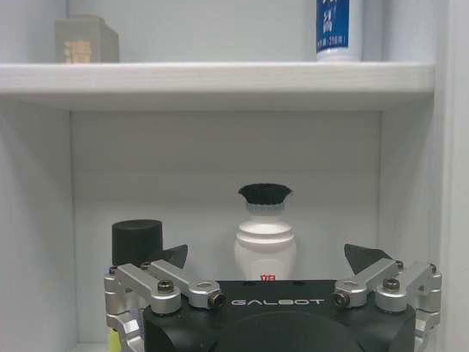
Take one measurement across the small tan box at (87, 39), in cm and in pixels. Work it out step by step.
True size ≈ 4.1 cm
Edge pixels: (55, 39), (117, 39)
Size in pixels = 117 - 55 = 62 px
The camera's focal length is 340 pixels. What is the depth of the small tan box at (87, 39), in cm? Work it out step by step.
Depth = focal length · true size / size in pixels = 340 · 4.1 / 62 = 22.5 cm
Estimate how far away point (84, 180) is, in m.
0.29
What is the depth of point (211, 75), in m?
0.20
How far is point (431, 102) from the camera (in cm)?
18.6
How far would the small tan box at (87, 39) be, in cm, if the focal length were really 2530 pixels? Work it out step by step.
Depth = focal length · true size / size in pixels = 2530 · 4.1 / 62 = 167.3 cm
